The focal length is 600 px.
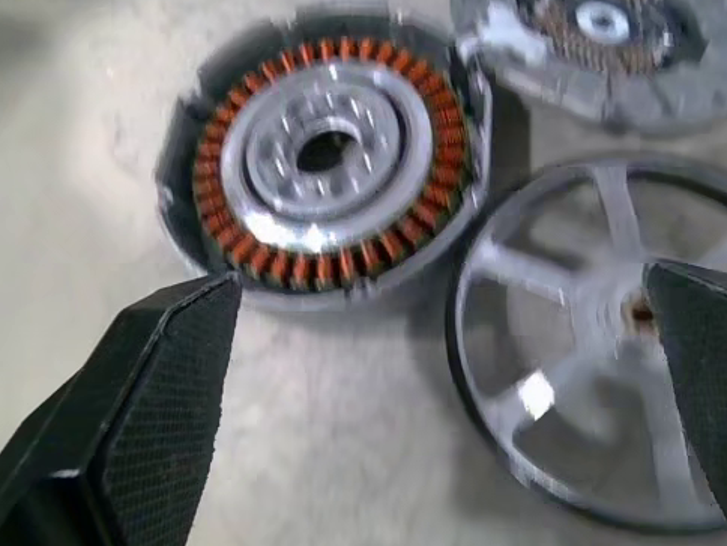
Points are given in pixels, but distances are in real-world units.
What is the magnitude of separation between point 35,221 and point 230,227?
0.080 m

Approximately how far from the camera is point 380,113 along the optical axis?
149mm

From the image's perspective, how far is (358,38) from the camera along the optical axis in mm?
166

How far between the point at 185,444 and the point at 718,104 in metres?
0.142

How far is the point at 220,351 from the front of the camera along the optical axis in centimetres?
9.2

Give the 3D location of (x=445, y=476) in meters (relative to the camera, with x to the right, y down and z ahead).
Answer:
(0.019, 0.047, 0.139)

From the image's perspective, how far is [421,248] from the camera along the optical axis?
13.5 cm

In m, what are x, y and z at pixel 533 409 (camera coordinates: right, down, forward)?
(0.039, 0.031, 0.135)

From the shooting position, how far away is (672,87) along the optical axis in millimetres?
143

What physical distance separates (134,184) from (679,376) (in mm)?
159

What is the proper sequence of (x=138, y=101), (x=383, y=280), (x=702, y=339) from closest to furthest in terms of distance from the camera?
(x=702, y=339) < (x=383, y=280) < (x=138, y=101)

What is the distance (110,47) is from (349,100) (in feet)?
0.359

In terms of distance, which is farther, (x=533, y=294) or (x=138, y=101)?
(x=138, y=101)

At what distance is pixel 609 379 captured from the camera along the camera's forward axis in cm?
13.5

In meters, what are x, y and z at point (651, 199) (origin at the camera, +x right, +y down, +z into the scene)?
(0.077, -0.020, 0.153)

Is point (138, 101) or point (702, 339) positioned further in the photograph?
point (138, 101)

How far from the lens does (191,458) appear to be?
0.080 metres

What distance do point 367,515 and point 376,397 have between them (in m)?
0.027

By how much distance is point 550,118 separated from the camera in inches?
6.52

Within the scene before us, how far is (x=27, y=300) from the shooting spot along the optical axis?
17.9cm

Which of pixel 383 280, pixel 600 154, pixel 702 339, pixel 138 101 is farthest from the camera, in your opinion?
pixel 138 101

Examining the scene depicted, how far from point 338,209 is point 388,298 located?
0.028 meters
